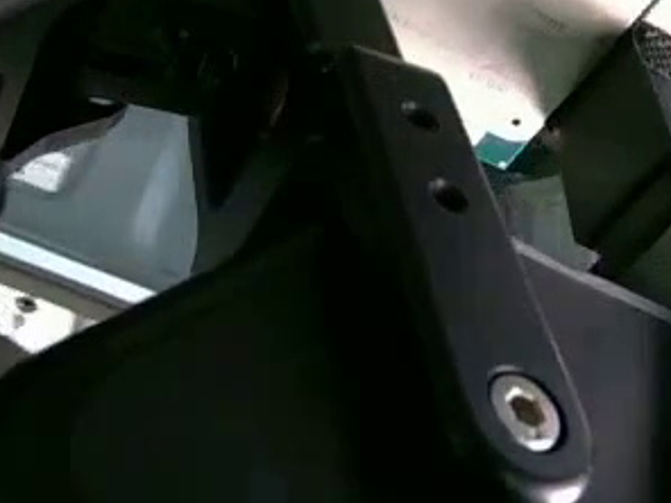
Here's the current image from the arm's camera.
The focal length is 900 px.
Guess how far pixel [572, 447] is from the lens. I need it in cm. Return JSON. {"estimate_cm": 6.8}
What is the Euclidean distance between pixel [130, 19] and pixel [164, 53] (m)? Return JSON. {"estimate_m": 0.006}
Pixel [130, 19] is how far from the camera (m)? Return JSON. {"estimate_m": 0.106}
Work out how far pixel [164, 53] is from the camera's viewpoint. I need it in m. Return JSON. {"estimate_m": 0.110}
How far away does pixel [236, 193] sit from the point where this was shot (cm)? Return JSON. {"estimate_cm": 11.1}
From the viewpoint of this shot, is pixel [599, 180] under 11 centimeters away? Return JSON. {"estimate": false}
